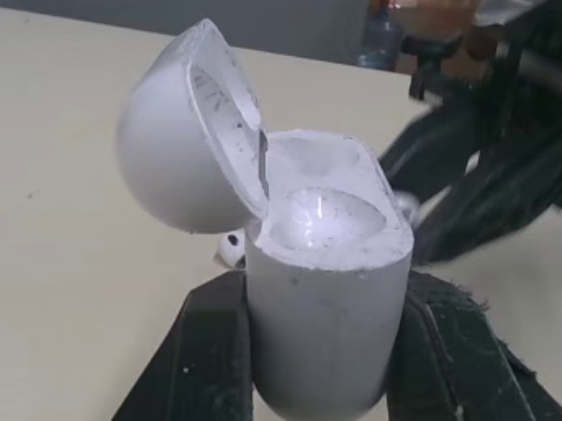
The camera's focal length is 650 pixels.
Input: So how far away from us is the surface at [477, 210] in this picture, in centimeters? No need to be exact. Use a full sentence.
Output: The distance from the camera to the surface at [477, 210] is 16 cm.
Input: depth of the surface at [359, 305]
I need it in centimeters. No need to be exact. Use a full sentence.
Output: The surface at [359, 305] sits 7 cm from the camera.
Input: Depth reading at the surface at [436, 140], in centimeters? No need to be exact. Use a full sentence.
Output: The surface at [436, 140] appears at a camera distance of 20 cm.
